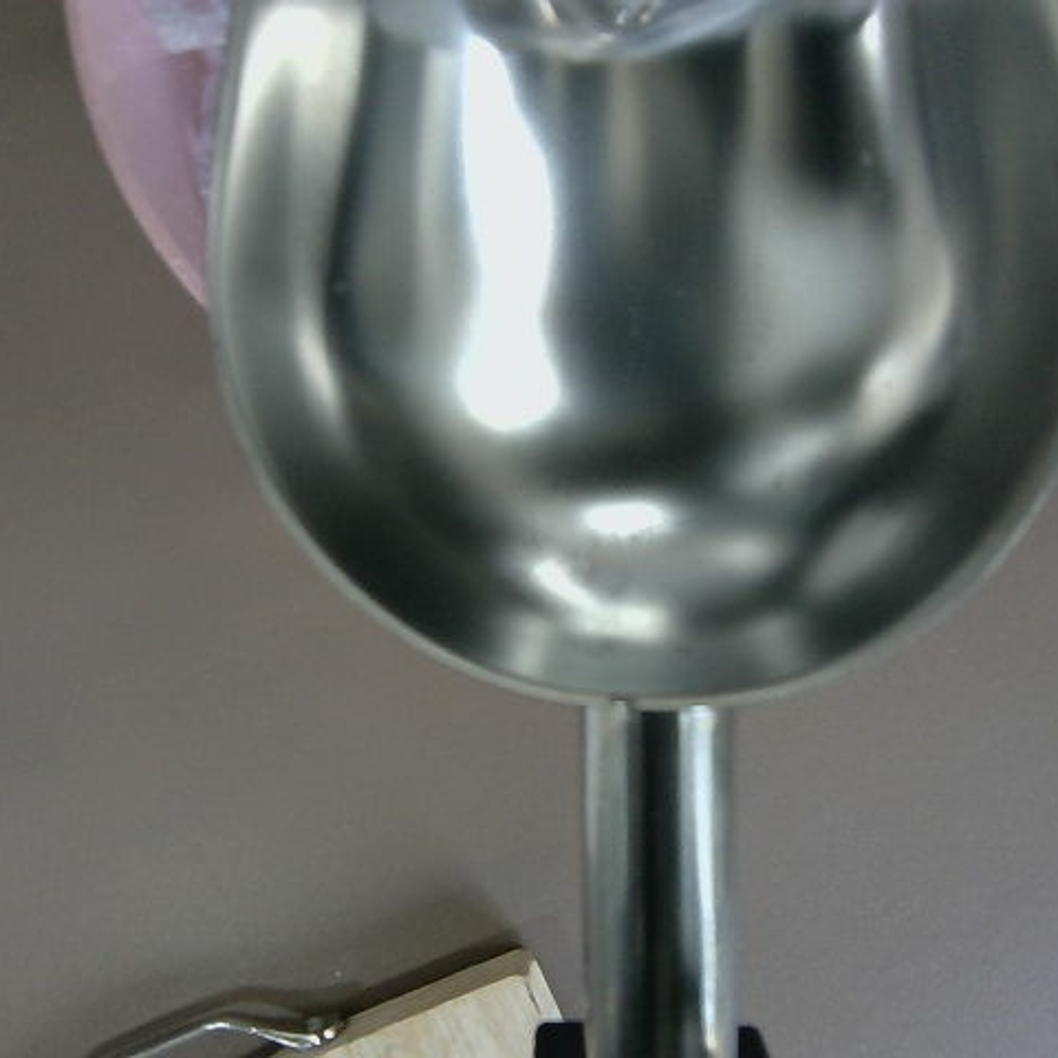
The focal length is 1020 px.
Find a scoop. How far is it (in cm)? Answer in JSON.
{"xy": [653, 369], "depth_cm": 13.0}
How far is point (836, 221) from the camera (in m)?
0.131
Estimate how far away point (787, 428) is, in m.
0.130
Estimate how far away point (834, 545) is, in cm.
12.7
